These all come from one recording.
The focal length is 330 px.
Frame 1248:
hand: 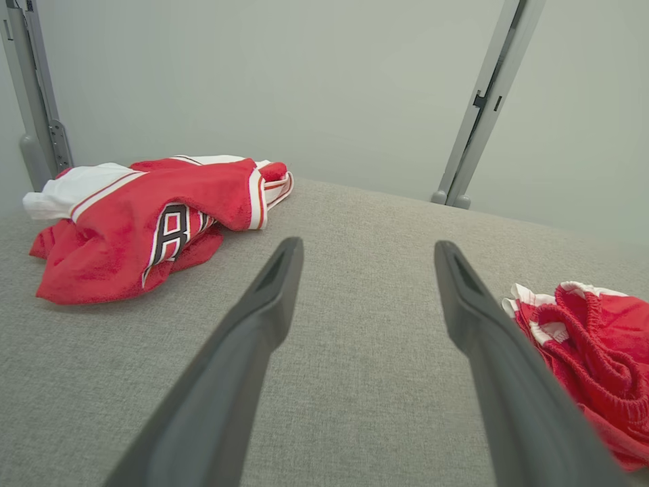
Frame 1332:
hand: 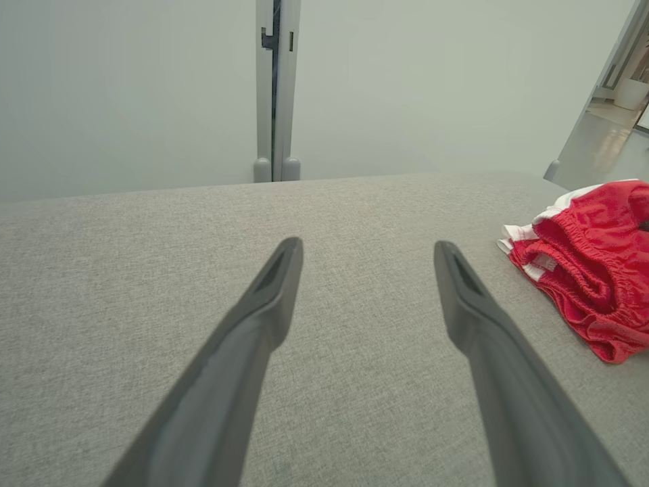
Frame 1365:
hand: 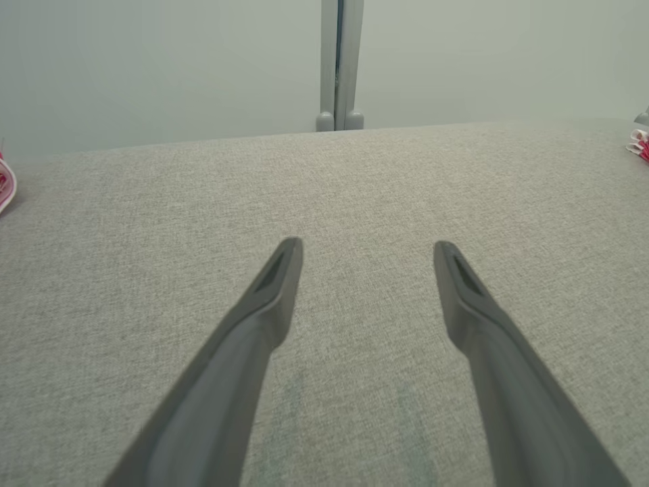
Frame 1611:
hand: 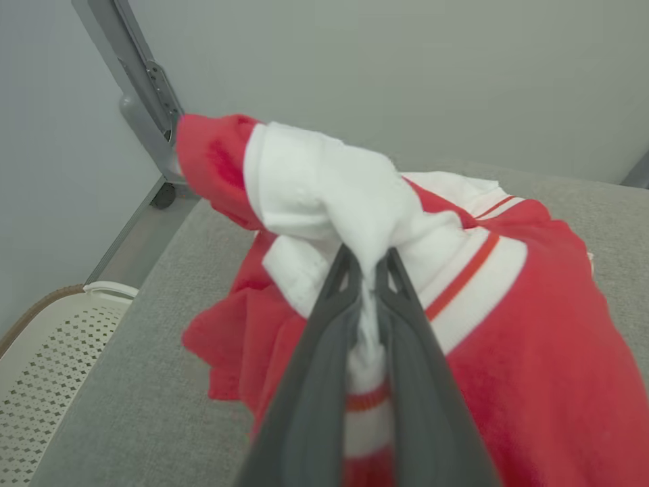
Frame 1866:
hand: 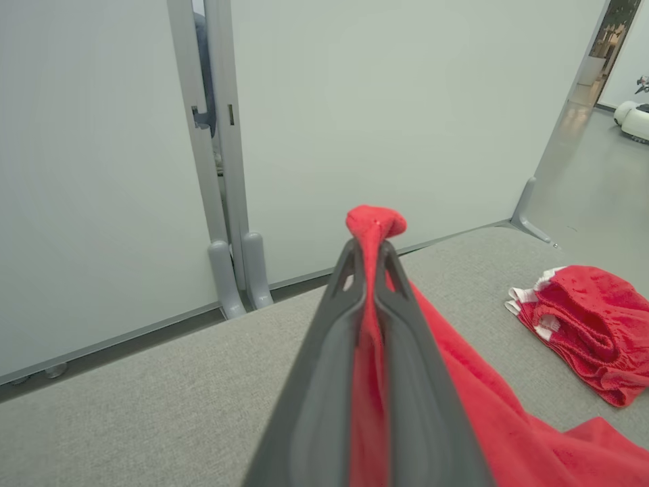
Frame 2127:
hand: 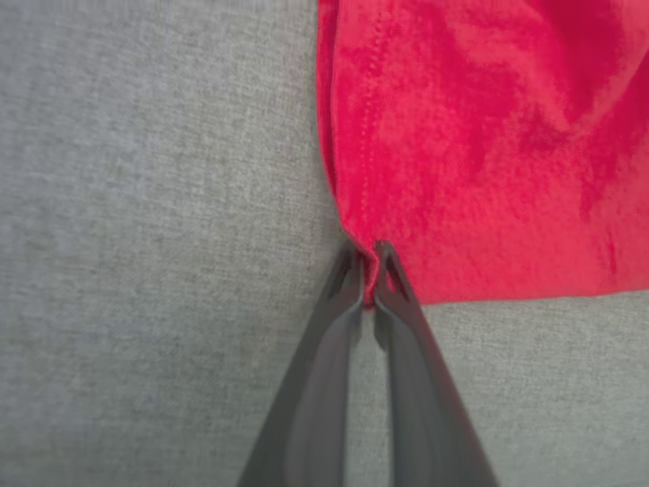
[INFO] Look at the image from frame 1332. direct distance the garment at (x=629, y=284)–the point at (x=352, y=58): 65.3 cm
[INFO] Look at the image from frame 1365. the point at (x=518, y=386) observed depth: 5.8 cm
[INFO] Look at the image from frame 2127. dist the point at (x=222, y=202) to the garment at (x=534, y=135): 10.3 cm
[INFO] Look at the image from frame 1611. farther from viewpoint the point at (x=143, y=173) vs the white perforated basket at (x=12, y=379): The point at (x=143, y=173)
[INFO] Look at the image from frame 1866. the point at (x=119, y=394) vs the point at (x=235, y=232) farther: The point at (x=235, y=232)
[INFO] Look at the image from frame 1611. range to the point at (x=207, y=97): 68.1 cm
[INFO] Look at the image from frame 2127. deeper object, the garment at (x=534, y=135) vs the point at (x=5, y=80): The garment at (x=534, y=135)
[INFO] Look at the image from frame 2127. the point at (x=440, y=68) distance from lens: 10.3 cm
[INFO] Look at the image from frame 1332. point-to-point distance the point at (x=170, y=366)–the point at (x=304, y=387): 7.8 cm
